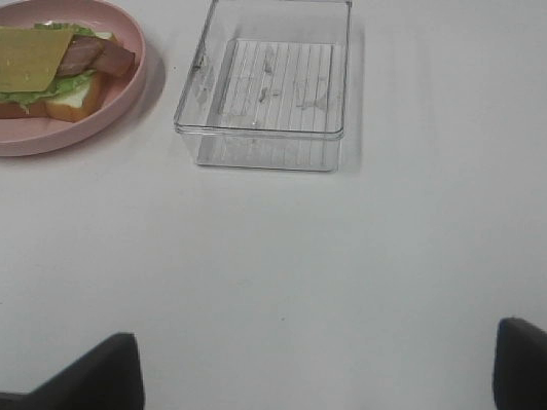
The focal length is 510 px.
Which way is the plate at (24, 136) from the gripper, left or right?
The answer is left.
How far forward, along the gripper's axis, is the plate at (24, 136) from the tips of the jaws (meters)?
About 0.344 meters, forward only.
